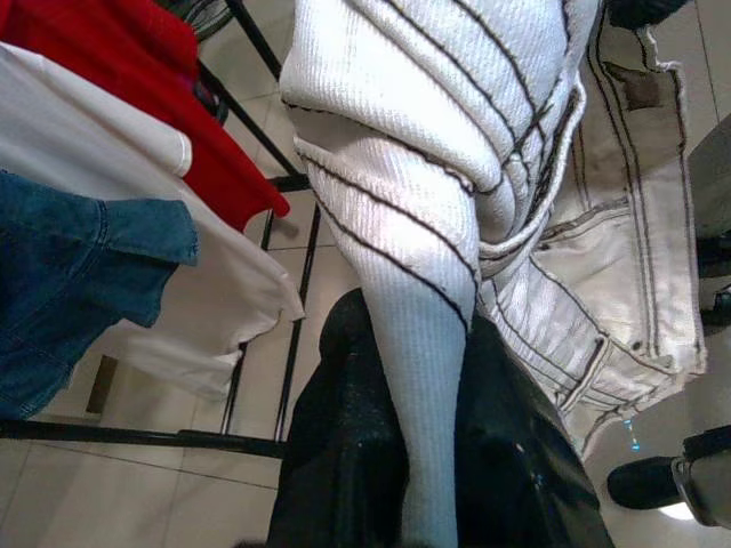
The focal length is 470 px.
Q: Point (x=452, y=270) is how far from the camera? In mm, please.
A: About 60 millimeters
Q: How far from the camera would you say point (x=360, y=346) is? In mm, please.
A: About 64 millimeters
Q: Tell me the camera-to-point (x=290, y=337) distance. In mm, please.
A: About 1021 millimeters
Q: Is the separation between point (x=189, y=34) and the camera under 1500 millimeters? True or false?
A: True
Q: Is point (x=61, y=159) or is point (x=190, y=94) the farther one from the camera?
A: Point (x=190, y=94)
